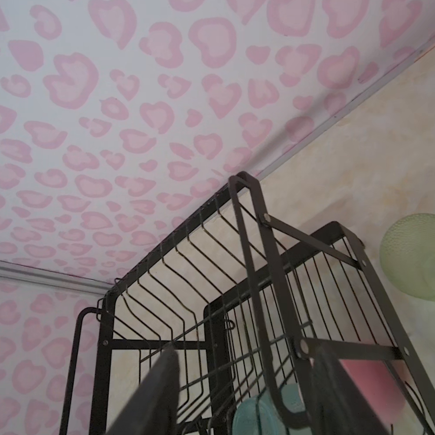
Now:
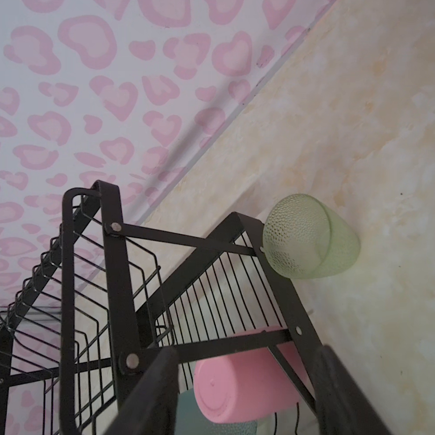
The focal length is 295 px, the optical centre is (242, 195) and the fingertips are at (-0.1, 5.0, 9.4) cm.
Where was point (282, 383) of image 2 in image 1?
[394, 398]
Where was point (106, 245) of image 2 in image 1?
[261, 232]
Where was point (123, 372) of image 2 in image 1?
[299, 355]
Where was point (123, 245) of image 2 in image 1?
[273, 235]
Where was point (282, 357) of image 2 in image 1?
[396, 374]
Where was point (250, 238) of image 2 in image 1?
[353, 250]
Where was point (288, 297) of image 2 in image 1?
[391, 316]
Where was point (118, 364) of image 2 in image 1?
[294, 347]
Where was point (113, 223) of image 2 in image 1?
[265, 214]
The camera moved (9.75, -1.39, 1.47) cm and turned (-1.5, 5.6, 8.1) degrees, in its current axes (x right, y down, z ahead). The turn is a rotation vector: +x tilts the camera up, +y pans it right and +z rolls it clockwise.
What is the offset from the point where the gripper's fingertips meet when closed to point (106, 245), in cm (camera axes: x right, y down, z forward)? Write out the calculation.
Same point in image 1: (261, 232)
Lens distortion: small
Corrected for the turn = (261, 232) rotated by (1.5, -5.6, -8.1) degrees = (237, 223)
Disparity in x = 237 - 106 = 131 px
Pixels from centre = 237 - 242 = -5 px
Depth = (focal length * move right - pixels from centre * move ahead) / disparity = (295 * 9.75 - (-5) * 1.47) / 131 = (2876.25 - (-7.35)) / 131 = 2883.6 / 131 = 22.0 cm
Right of the camera ~ -10.2 cm
Down from the camera ~ 3.5 cm
From the fingertips = (right, down, depth) - fingertips = (-10.2, 3.5, 22.0) - (-0.1, 5.0, 9.4) = (-10.1, -1.5, 12.6) cm
Is that point where the fingertips would close? no
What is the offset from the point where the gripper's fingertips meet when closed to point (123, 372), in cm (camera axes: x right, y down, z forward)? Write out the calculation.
Same point in image 1: (299, 355)
Lens distortion: small
Corrected for the turn = (299, 355) rotated by (1.5, -5.6, -8.1) degrees = (290, 335)
Disparity in x = 290 - 123 = 167 px
Pixels from centre = 290 - 242 = 48 px
Depth = (focal length * move right - pixels from centre * move ahead) / disparity = (295 * 9.75 - 48 * 1.47) / 167 = (2876.25 - 70.56) / 167 = 2805.69 / 167 = 16.8 cm
Right of the camera ~ -6.8 cm
Down from the camera ~ 9.4 cm
From the fingertips = (right, down, depth) - fingertips = (-6.8, 9.4, 16.8) - (-0.1, 5.0, 9.4) = (-6.7, 4.4, 7.4) cm
Is that point where the fingertips would close? no
